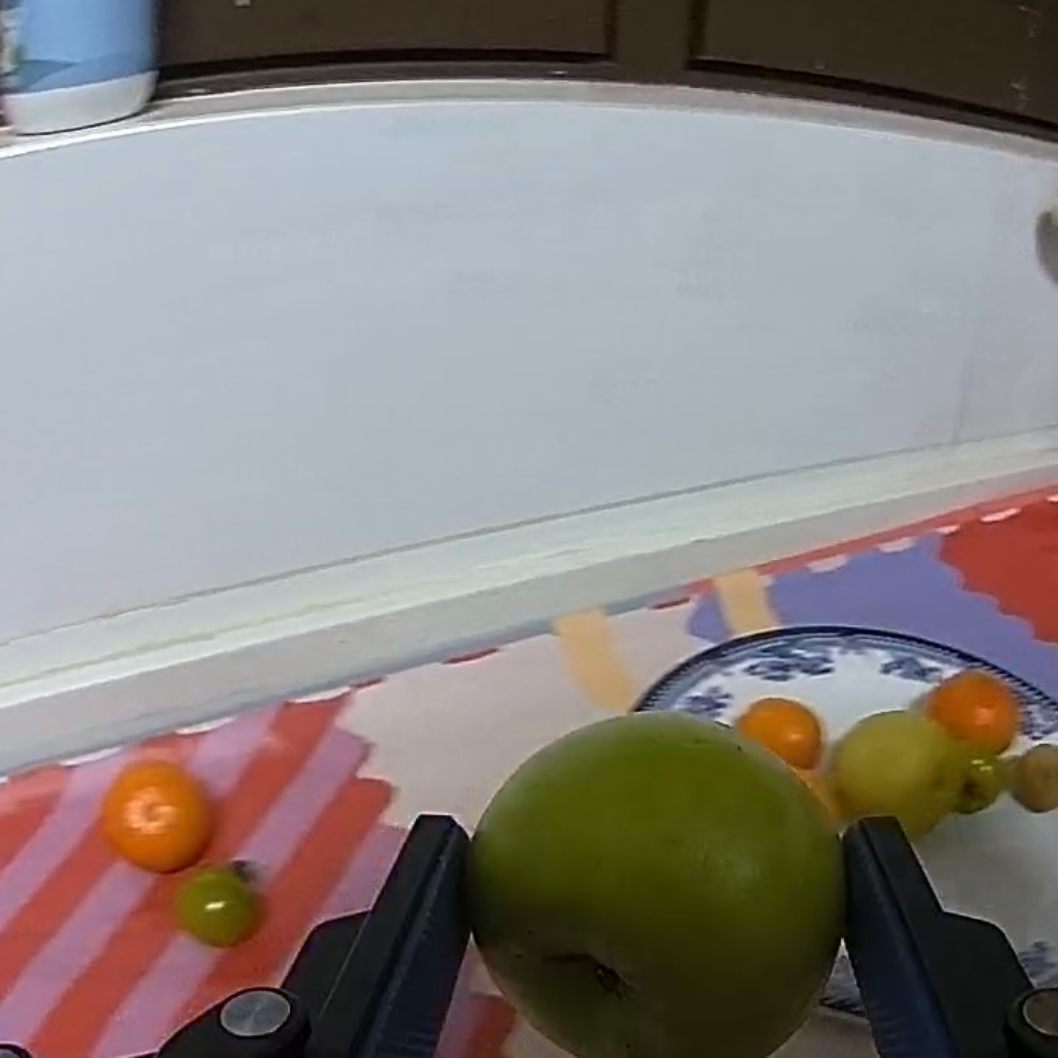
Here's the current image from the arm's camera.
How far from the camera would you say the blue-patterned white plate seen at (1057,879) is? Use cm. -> 32cm
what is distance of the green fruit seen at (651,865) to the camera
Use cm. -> 10cm
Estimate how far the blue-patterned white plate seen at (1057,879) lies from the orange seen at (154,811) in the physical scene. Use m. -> 0.33m
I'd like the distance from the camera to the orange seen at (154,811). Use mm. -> 287mm
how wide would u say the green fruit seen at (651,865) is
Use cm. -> 4cm
